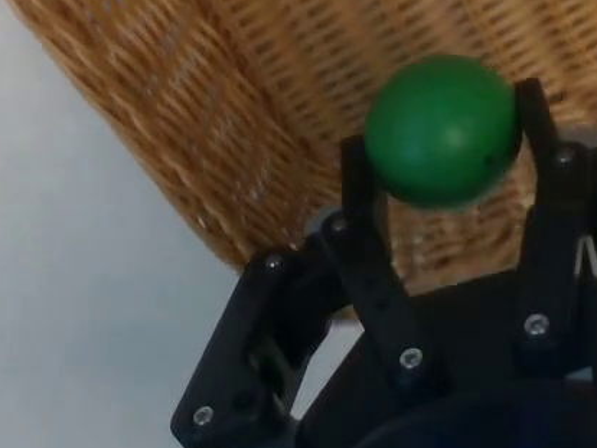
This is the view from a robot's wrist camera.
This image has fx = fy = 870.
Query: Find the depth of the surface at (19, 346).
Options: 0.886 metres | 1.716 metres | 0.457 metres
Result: 0.457 metres
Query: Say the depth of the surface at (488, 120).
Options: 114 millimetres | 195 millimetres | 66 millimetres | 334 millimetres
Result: 195 millimetres
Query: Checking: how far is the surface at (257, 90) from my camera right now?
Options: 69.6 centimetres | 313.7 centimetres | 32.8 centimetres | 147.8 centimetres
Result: 32.8 centimetres
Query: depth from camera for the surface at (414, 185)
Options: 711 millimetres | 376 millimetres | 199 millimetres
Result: 199 millimetres
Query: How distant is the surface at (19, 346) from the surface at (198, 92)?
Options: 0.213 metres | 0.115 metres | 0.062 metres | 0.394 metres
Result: 0.213 metres
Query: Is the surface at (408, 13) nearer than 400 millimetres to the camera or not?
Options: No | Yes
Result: Yes
